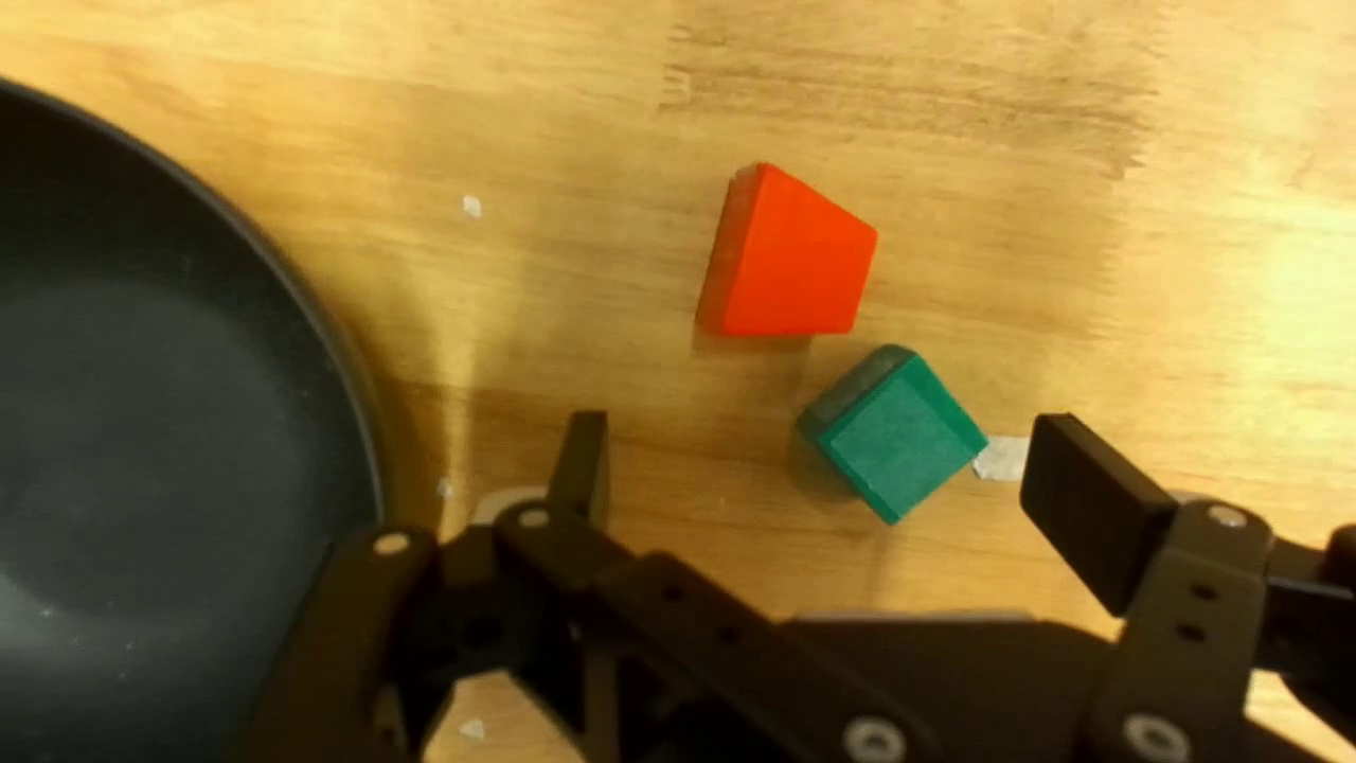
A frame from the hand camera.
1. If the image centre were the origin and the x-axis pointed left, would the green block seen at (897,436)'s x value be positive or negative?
Negative
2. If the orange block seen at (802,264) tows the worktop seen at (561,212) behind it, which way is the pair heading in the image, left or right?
Right
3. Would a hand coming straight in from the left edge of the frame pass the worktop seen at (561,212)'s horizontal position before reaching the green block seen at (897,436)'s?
Yes
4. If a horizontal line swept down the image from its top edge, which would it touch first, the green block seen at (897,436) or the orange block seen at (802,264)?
The orange block
